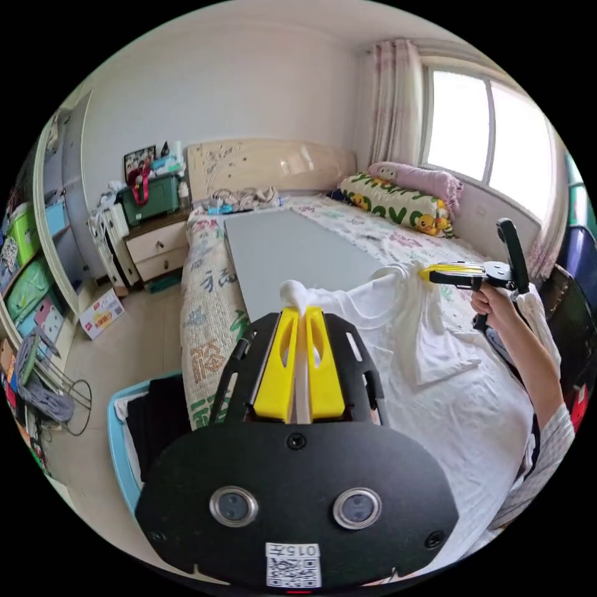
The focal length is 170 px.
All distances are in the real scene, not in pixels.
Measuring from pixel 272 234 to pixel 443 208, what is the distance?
1.90 meters

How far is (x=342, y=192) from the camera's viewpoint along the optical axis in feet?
7.15

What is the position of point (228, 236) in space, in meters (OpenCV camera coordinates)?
(-0.477, -0.457, 1.057)

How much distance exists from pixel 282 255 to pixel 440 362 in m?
0.79

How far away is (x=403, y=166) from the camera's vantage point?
1566 mm

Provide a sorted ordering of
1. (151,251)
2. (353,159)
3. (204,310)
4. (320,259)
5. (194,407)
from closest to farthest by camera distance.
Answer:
(194,407) → (204,310) → (320,259) → (151,251) → (353,159)

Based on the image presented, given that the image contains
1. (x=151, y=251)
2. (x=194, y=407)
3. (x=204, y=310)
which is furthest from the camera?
(x=151, y=251)

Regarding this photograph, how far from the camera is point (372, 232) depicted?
4.051 ft

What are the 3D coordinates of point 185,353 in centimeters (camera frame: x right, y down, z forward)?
(-36.5, 15.6, 47.0)

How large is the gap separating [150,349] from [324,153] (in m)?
3.61

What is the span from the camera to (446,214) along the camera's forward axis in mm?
1418

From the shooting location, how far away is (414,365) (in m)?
0.37

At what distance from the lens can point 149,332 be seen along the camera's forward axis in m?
1.29

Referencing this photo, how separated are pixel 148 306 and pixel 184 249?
30.64 inches

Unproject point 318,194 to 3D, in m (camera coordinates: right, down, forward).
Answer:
(0.320, -1.864, 2.605)

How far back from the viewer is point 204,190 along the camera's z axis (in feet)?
6.11

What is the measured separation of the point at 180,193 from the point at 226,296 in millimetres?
2048

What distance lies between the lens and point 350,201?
6.918ft

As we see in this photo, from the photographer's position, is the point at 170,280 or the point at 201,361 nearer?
the point at 201,361

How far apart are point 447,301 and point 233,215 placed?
1.80m

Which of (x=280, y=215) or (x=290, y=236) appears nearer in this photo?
(x=290, y=236)

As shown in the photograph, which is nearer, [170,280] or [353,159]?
[170,280]

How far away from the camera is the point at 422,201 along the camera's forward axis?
1360 millimetres
